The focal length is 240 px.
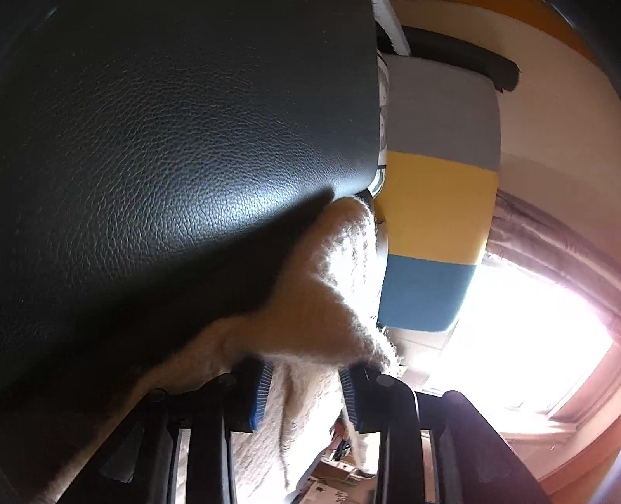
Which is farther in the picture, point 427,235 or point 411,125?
point 427,235

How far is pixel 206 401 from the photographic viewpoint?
0.066m

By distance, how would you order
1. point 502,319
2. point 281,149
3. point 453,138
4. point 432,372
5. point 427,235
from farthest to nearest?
point 432,372
point 502,319
point 427,235
point 453,138
point 281,149

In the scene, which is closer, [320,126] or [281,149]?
[281,149]

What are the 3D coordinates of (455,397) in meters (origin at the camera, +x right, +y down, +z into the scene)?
(0.053, 0.045, 0.063)

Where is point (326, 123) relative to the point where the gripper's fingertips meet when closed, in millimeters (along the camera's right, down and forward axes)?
(15, -138, 15)

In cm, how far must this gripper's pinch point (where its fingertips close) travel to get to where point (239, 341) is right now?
4.3

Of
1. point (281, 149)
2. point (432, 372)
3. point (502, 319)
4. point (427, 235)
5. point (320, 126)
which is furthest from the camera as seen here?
point (432, 372)

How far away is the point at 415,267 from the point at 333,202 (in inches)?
29.78

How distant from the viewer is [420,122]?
599 millimetres

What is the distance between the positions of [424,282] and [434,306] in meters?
0.137

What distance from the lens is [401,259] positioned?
0.835 metres

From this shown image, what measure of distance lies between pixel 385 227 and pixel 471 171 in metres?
0.382

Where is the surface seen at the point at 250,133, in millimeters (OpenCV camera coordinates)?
(-24, -60, 91)

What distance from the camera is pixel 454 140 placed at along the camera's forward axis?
59.0cm

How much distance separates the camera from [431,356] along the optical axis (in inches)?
52.32

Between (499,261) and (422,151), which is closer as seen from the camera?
(422,151)

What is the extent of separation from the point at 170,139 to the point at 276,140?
0.198ft

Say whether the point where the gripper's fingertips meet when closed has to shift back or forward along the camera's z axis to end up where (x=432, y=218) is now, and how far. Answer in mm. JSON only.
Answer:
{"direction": "forward", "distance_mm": 601}

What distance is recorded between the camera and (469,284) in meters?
0.817

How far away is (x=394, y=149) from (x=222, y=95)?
0.753 metres

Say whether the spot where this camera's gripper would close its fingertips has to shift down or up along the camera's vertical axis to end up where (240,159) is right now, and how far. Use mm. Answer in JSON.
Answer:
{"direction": "up", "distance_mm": 82}

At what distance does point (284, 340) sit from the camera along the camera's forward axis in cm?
9.8

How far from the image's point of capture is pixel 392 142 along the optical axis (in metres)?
0.660

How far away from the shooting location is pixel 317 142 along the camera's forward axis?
14.2 centimetres

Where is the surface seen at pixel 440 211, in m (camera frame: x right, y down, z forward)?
(0.465, -0.201, 0.712)

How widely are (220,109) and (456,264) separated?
0.938m
